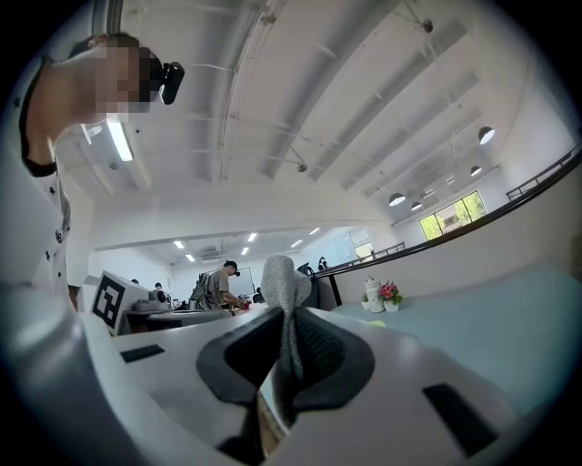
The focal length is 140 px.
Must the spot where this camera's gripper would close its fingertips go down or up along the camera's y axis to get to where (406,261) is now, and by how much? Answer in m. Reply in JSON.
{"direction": "down", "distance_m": 0.078}

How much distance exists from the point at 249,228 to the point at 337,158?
3.016 meters

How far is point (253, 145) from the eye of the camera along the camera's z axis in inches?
92.56

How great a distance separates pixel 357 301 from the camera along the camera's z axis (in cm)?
87.6

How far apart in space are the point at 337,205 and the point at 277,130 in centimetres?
284.7

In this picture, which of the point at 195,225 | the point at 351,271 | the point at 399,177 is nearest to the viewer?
the point at 351,271

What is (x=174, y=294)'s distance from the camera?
13.802 ft

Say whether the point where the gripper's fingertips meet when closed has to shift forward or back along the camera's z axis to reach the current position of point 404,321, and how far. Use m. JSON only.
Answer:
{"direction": "forward", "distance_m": 0.293}

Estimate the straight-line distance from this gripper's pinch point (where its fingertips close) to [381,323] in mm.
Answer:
364

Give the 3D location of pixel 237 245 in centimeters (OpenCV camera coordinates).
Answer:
(-220.9, 33.6, 537.8)

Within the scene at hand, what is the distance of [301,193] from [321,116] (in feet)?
6.241

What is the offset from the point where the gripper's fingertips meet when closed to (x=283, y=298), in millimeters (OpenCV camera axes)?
(1, -6, -8)

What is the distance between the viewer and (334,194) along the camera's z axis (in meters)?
4.297

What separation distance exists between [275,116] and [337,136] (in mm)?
1660

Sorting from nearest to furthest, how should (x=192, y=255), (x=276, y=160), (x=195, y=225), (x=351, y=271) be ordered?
(x=351, y=271), (x=195, y=225), (x=276, y=160), (x=192, y=255)

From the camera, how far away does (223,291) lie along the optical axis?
4.882 feet

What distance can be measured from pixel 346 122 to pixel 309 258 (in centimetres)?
468.5

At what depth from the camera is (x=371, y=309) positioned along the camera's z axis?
0.608 meters

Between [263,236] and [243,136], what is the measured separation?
3609mm

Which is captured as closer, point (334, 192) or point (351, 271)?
point (351, 271)

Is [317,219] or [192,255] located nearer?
[317,219]

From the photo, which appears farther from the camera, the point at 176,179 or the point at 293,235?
the point at 293,235

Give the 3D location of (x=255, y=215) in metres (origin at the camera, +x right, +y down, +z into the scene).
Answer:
(-0.766, -0.456, 2.781)

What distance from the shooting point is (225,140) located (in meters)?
1.795

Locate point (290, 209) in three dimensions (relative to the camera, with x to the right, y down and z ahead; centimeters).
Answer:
(-2.9, -65.6, 324.4)

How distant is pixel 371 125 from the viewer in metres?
2.342

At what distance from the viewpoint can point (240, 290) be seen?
384.9 cm
